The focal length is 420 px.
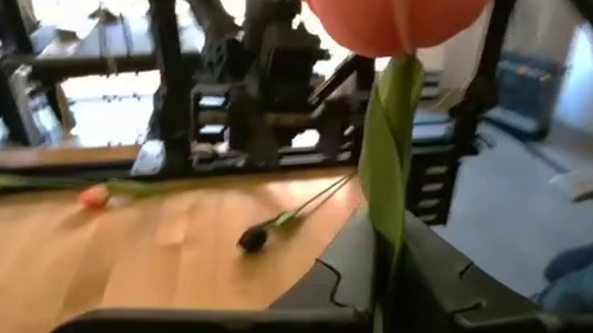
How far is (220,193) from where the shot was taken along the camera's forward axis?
0.787 meters

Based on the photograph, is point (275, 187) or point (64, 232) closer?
point (64, 232)

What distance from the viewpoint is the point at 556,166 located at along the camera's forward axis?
2.674 m

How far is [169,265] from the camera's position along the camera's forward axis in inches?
24.50

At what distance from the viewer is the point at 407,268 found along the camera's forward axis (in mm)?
75

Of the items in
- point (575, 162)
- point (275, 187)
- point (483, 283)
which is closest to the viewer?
point (483, 283)

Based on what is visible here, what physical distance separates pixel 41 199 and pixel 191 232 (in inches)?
11.17

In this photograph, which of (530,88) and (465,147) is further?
(530,88)

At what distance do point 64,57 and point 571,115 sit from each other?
3228 mm

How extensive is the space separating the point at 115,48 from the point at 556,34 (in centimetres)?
290.0

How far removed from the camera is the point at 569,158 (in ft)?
9.029

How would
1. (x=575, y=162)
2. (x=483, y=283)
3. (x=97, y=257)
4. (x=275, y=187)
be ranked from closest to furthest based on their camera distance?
(x=483, y=283) < (x=97, y=257) < (x=275, y=187) < (x=575, y=162)

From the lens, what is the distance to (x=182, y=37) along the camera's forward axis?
0.701m

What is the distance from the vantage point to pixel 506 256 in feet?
6.320

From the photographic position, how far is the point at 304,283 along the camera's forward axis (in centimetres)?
6.7

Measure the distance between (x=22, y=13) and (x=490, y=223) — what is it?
84.20 inches

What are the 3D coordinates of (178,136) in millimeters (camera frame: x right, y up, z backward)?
(-217, 55, -795)

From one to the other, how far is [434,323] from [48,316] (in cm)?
60.5

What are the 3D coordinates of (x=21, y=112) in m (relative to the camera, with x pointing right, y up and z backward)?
(-1.356, 0.269, -2.174)

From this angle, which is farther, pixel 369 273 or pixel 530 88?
pixel 530 88

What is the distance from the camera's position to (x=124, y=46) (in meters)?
1.091

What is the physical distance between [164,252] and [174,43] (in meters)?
0.338

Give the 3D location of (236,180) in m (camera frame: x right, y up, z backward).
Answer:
(-0.115, -0.027, -0.823)
